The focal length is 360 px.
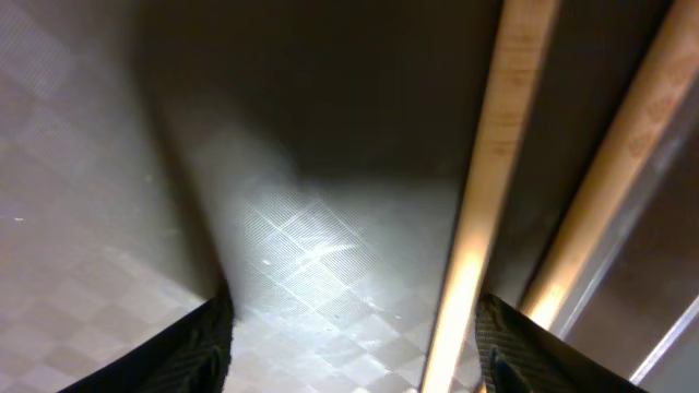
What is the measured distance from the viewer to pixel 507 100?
0.070 metres

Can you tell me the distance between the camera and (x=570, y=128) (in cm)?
7.4

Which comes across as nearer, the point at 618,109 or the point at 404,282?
the point at 618,109

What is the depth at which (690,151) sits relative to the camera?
77 mm

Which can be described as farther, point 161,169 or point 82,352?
point 82,352

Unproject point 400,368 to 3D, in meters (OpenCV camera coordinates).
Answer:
(0.017, 0.055, 0.112)

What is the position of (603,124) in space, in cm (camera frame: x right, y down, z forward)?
(5.4, -1.5, 7.4)

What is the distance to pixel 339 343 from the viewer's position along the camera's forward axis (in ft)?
0.343

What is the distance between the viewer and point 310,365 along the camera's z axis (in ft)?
0.357

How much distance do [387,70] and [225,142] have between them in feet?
0.116

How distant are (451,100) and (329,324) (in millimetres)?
68

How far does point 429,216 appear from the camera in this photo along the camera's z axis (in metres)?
0.084

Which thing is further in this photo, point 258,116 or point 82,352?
point 82,352

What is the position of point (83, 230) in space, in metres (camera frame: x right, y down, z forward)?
(-0.061, 0.008, 0.081)

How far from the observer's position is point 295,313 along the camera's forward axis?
0.098 meters

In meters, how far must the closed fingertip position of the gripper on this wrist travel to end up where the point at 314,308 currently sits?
0.010

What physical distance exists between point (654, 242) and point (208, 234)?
111 millimetres

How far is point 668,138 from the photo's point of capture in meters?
0.076

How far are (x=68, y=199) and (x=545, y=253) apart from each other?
4.50 inches

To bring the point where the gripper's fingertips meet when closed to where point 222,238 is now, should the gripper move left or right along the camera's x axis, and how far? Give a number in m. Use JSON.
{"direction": "left", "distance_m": 0.029}

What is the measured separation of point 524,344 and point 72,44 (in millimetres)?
101

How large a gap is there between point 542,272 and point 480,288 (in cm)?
1.7

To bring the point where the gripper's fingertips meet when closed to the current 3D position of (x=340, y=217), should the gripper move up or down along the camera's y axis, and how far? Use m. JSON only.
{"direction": "up", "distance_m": 0.030}

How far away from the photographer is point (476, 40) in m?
0.065

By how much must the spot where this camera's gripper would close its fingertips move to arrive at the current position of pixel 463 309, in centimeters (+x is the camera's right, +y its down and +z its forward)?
(3.3, -0.3, 0.3)
